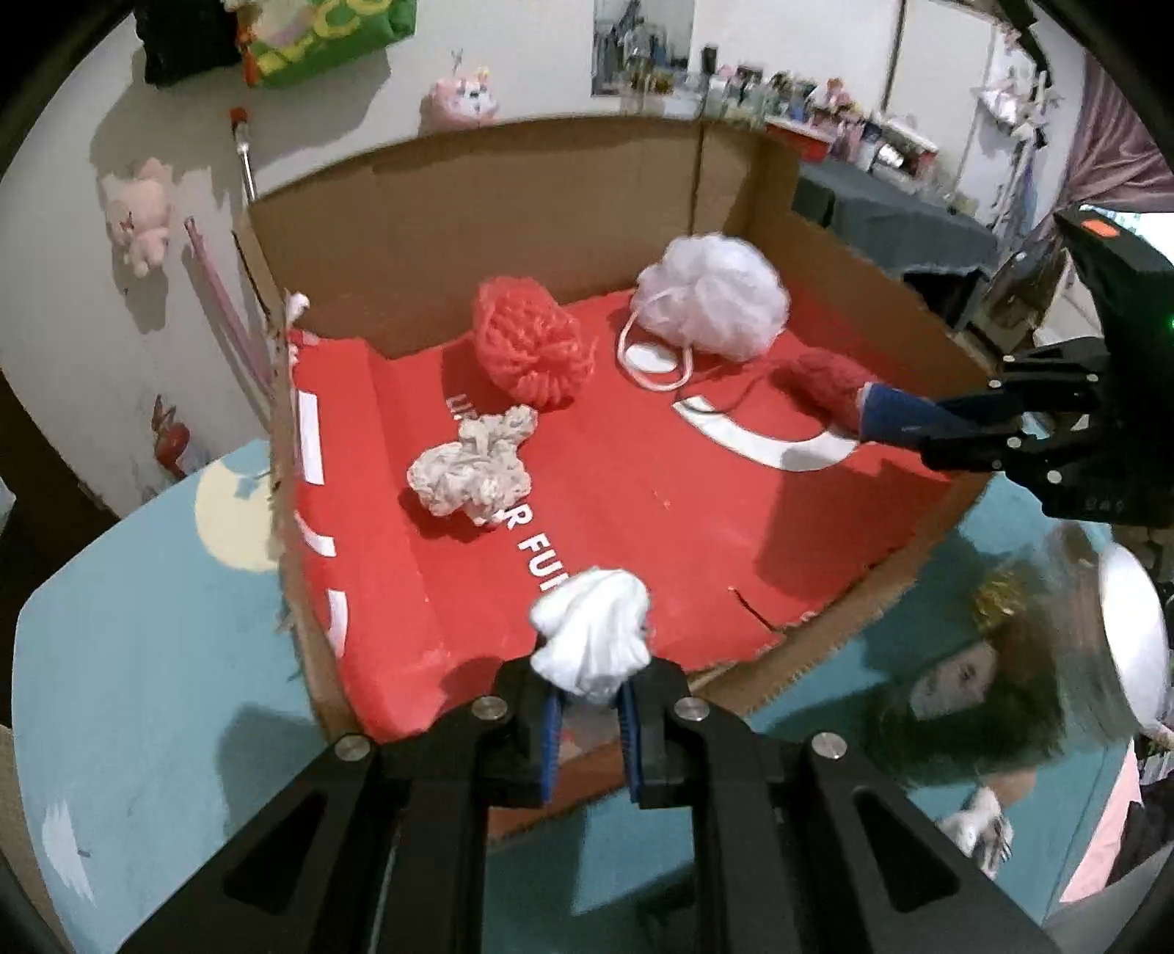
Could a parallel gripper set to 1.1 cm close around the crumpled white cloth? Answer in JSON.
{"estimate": false}

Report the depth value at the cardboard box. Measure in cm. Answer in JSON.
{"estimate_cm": 20.9}

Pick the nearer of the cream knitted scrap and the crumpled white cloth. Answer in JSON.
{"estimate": "crumpled white cloth"}

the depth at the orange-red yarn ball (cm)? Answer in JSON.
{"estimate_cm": 20.4}

